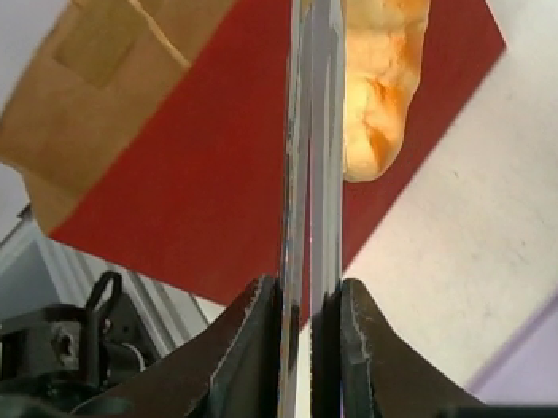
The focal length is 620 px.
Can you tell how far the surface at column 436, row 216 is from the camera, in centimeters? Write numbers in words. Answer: Fifty-two centimetres
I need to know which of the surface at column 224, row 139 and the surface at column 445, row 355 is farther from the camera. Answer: The surface at column 445, row 355
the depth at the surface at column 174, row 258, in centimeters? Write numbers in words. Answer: Forty-one centimetres
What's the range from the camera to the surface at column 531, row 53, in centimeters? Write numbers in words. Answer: Fifty-three centimetres
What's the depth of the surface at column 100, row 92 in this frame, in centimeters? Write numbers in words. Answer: Forty-six centimetres
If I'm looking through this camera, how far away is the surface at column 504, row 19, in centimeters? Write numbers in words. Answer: Fifty-five centimetres
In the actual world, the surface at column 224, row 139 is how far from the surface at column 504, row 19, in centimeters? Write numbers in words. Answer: Thirty-three centimetres
